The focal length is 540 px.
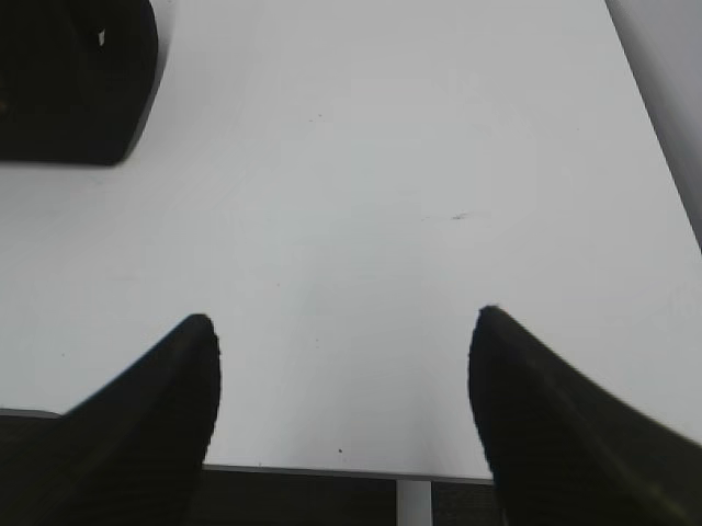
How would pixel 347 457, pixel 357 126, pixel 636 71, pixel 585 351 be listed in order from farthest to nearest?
pixel 636 71
pixel 357 126
pixel 585 351
pixel 347 457

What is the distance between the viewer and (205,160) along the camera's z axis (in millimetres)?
436

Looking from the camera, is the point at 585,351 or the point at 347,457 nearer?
the point at 347,457

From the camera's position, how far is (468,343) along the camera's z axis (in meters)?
0.364

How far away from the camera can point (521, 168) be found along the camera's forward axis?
0.451 meters

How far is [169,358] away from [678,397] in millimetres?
365

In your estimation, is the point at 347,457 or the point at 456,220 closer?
the point at 347,457

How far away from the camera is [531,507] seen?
9.0cm

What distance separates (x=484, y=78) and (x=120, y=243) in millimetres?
349

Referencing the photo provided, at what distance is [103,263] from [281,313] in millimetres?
132

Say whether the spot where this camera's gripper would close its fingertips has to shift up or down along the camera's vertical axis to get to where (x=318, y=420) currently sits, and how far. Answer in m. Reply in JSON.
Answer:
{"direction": "down", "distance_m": 0.084}

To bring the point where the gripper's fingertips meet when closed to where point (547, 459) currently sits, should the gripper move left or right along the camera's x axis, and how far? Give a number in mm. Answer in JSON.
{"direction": "right", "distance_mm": 31}

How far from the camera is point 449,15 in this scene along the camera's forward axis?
0.550 meters

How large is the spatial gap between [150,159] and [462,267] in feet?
0.853

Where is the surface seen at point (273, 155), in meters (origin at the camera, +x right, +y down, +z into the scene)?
(-0.066, -0.073, 0.443)

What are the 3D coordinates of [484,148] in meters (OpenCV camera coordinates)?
(0.112, -0.081, 0.460)

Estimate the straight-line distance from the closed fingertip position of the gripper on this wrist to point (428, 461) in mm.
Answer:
232

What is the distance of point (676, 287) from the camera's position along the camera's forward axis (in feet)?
1.309

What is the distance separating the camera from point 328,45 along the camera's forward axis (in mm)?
517

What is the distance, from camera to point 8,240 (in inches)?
15.28

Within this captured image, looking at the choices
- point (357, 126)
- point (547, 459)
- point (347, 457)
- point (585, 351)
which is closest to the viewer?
point (547, 459)

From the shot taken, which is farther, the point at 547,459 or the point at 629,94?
the point at 629,94

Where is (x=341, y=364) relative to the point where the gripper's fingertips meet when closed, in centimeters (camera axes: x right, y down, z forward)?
(-0.7, 5.4, 23.1)

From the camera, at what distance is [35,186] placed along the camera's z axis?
1.357 ft

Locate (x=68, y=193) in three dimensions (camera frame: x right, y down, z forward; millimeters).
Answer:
(-216, -38, 412)

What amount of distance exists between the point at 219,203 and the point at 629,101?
0.380 m
